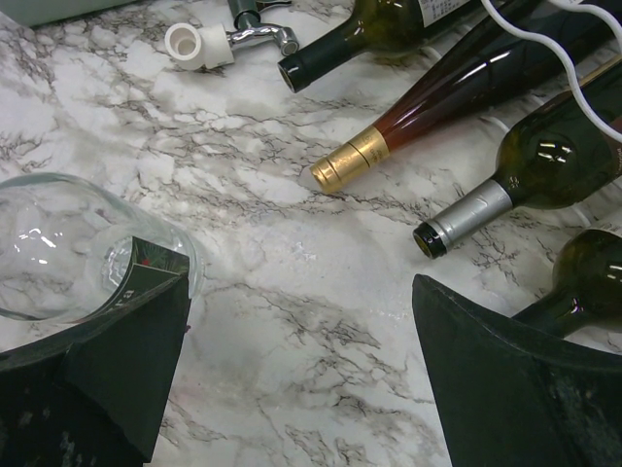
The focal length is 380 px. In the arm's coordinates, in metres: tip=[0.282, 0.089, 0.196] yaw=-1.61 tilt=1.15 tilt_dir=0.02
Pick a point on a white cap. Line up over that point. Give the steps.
White cap: at (195, 48)
Going straight down, the gripper lands at: (337, 318)
Offset right in the picture ≈ -0.122 m
Offset up in the picture ≈ 0.245 m
Picture right, in the arm's axes = (cos(yaw), sin(yaw)) = (cos(-1.61), sin(-1.61)) = (-0.039, -0.999)
Picture up, in the arm's axes = (-sin(yaw), cos(yaw)) = (0.999, -0.039)
Move = offset right · picture right + offset up · picture up = -0.122 · (-0.039, -0.999) + 0.245 · (0.999, -0.039) = (0.250, 0.112) m
New position = tip + move = (0.282, 0.089) + (0.250, 0.112) = (0.532, 0.201) m
Distance to move = √(0.250² + 0.112²) = 0.274 m
Lined up before the move (within 0.02 m)? 0.274 ≥ 0.02, so no
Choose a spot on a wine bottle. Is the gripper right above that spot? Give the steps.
Wine bottle: at (390, 28)
Going straight down, the gripper lands at: (337, 318)
Offset right in the picture ≈ 0.055 m
Offset up in the picture ≈ 0.228 m
Picture right, in the arm's axes = (cos(yaw), sin(yaw)) = (cos(-1.61), sin(-1.61)) = (-0.039, -0.999)
Picture up, in the arm's axes = (-sin(yaw), cos(yaw)) = (0.999, -0.039)
Move = offset right · picture right + offset up · picture up = 0.055 · (-0.039, -0.999) + 0.228 · (0.999, -0.039) = (0.226, -0.064) m
New position = tip + move = (0.282, 0.089) + (0.226, -0.064) = (0.508, 0.025) m
Distance to move = √(0.226² + (-0.064)²) = 0.235 m
Lined up (within 0.02 m)? 0.235 ≥ 0.02, so no
